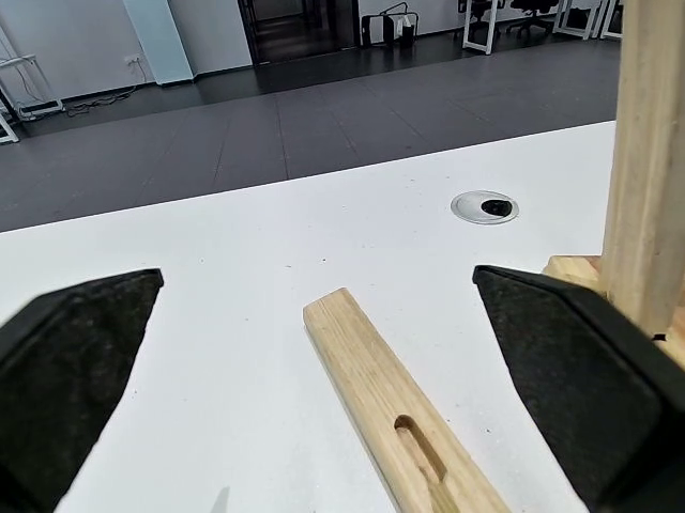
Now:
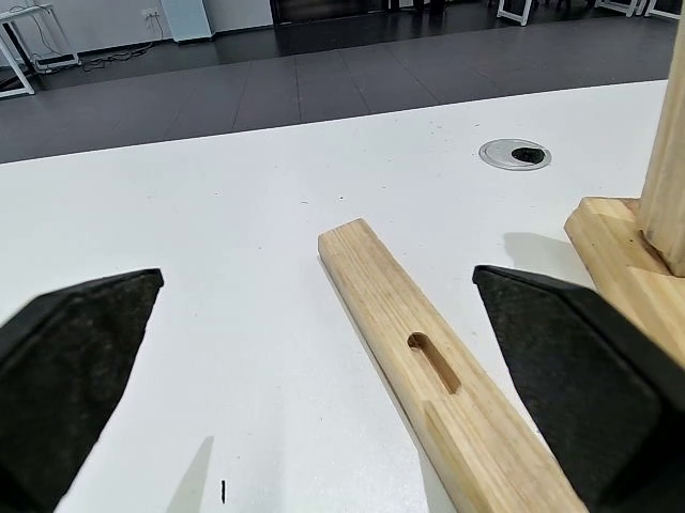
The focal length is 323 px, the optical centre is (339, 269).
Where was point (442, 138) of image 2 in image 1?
[417, 192]
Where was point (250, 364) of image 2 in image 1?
[243, 452]
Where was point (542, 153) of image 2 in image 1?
[509, 205]
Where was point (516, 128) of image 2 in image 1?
[484, 180]
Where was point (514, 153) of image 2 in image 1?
[483, 206]
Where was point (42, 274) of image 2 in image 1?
hidden
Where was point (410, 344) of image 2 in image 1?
[397, 426]
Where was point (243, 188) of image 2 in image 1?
[229, 254]
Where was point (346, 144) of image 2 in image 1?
[327, 202]
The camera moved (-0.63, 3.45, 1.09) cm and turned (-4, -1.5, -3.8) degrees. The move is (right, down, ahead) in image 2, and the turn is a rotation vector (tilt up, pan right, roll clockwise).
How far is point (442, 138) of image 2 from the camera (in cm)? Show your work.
Same point in image 1: (417, 192)
Lens distortion: small
Corrected for the turn = (417, 192) rotated by (4, 1.5, 3.8) degrees = (433, 173)
Shift in y = 173 - 138 = 35 px
Pixels from centre = 173 - 269 = -96 px
Depth = (focal length · move down - pixels from centre · move ahead) / shift = (323 · 3.45 - (-96) · 1.09) / 35 = (1114.35 - (-104.64)) / 35 = 1218.99 / 35 = 34.8 cm
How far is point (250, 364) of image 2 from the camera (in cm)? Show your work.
Same point in image 1: (243, 452)
Lens distortion: small
Corrected for the turn = (243, 452) rotated by (4, 1.5, 3.8) degrees = (245, 416)
Shift in y = 416 - 364 = 52 px
Pixels from centre = 416 - 269 = 147 px
Depth = (focal length · move down - pixels from centre · move ahead) / shift = (323 · 3.45 - 147 · 1.09) / 52 = (1114.35 - 160.23) / 52 = 954.12 / 52 = 18.3 cm
